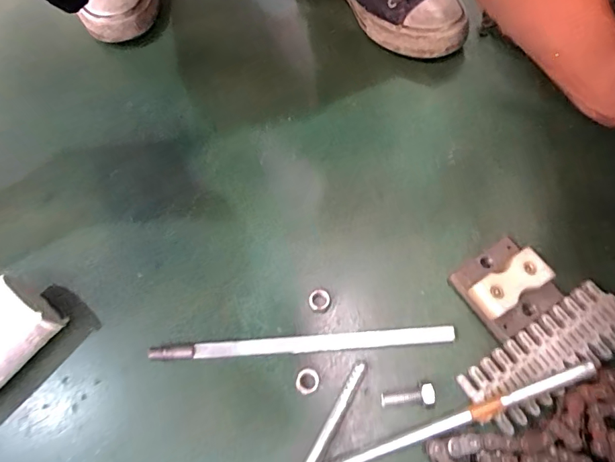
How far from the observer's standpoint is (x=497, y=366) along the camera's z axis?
1.094ft

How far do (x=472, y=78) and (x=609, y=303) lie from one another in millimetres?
267

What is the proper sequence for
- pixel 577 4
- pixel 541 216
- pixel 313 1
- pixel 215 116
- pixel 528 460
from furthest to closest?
pixel 313 1 → pixel 215 116 → pixel 541 216 → pixel 577 4 → pixel 528 460

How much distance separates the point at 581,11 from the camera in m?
0.34

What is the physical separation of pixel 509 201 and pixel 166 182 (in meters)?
0.34

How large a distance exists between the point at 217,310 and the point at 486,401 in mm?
231

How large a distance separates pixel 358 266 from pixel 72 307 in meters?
0.26

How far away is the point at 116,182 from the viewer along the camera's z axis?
0.43m

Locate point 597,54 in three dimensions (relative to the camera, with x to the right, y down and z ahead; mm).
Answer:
(245, -149, 357)

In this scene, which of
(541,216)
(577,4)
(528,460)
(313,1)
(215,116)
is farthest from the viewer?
(313,1)

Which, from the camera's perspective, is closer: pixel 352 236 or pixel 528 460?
pixel 528 460

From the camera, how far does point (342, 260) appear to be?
39.1 cm

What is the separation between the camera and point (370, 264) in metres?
0.39

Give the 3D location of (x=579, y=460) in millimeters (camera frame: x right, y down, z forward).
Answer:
(186, 157, 289)

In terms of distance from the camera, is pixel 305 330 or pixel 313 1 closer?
pixel 305 330

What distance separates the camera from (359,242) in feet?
1.30

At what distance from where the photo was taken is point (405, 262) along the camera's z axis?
15.25 inches

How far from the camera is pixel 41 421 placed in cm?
35.0

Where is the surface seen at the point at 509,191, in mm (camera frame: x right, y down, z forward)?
(195, -38, 407)

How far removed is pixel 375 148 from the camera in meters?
0.43

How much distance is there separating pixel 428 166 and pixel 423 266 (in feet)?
0.35

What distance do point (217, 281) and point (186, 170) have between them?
0.13 meters
